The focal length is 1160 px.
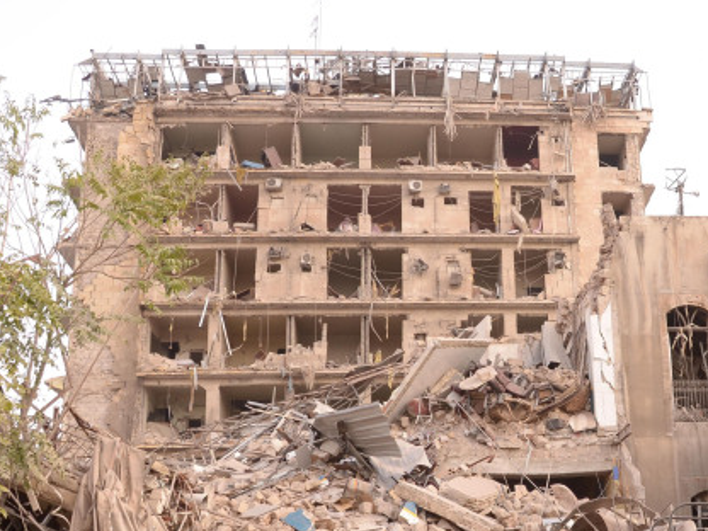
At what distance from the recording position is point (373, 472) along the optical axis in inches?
936

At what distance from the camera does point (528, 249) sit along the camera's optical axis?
44045 millimetres

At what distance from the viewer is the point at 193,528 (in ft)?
62.4

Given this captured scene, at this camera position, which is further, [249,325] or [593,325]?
[249,325]

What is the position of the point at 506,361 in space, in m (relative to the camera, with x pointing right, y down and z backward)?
(3.65, 2.30, -27.74)

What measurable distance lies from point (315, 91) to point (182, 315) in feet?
35.7

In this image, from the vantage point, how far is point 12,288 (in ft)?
48.7

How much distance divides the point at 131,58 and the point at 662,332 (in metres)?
28.2

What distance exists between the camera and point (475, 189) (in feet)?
147

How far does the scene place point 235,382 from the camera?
40920 mm

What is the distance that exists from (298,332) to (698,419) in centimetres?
2043

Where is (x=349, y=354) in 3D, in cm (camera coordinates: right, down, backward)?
(-16, 338, -4414)

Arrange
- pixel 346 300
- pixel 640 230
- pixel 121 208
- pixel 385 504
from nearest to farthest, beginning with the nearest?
pixel 121 208
pixel 385 504
pixel 640 230
pixel 346 300

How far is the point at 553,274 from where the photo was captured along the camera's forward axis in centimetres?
4321

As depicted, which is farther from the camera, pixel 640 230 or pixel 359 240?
pixel 359 240

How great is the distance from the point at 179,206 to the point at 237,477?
27.5 ft

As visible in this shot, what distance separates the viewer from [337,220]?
157 ft

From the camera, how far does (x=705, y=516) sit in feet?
45.2

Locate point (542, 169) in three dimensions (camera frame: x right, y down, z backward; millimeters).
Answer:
(7377, -3773, -45315)

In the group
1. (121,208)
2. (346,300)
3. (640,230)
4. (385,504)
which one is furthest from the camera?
(346,300)

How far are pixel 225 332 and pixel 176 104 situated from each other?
376 inches

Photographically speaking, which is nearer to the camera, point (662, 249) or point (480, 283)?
point (662, 249)

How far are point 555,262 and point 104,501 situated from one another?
95.5ft
